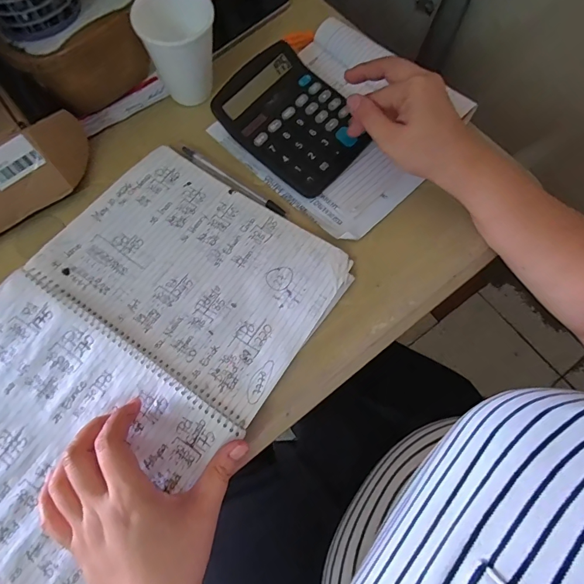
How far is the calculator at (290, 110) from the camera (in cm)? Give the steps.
Edges: (236, 71), (342, 172)
True size ~ 15.2 cm
Size in pixels = sqrt((342 - 236)**2 + (172 - 71)**2) = 146 px
Focal length ~ 390 px
Distance = focal length * true size / size in pixels = 390 * 15.2 / 146 = 40.6 cm
